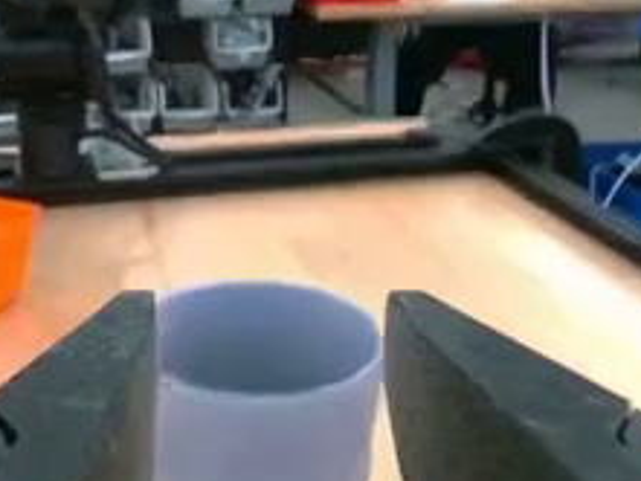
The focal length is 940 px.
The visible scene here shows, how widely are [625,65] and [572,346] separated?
15.137 feet

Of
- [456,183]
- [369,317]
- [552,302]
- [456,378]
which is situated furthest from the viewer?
[456,183]

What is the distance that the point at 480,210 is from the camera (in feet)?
2.434

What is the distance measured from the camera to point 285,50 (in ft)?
7.852

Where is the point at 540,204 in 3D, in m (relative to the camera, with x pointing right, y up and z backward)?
(0.165, 0.029, -0.752)

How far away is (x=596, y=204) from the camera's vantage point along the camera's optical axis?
0.718 metres

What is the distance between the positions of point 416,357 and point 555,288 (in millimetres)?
534

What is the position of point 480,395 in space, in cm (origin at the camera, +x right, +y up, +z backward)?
(1.3, -1.3, -8.3)

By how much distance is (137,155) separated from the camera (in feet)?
2.465

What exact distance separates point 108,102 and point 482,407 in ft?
2.223

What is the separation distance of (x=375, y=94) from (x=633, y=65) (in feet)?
8.413

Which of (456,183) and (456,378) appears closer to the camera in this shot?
(456,378)

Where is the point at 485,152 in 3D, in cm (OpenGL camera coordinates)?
(13.6, 7.6, -81.8)

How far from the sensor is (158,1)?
1.920 feet

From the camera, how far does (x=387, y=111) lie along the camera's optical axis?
9.154 ft

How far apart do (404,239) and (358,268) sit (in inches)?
2.60

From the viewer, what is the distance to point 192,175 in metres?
0.751

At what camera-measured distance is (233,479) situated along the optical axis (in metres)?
0.303

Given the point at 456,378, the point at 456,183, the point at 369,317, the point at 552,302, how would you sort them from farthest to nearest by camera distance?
the point at 456,183 > the point at 552,302 > the point at 369,317 > the point at 456,378

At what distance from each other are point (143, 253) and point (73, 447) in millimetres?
583

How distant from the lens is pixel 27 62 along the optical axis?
67.6 centimetres

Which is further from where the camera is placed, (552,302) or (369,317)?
(552,302)
